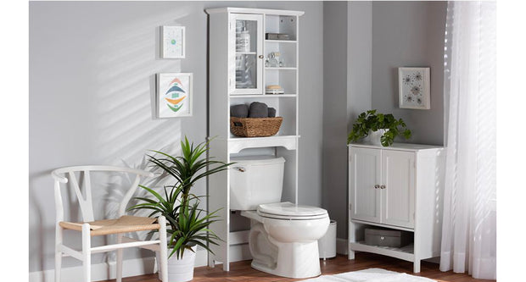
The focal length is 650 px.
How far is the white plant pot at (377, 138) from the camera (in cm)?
468.0
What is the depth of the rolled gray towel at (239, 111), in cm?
454.7
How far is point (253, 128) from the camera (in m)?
4.543
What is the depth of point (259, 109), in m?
4.562
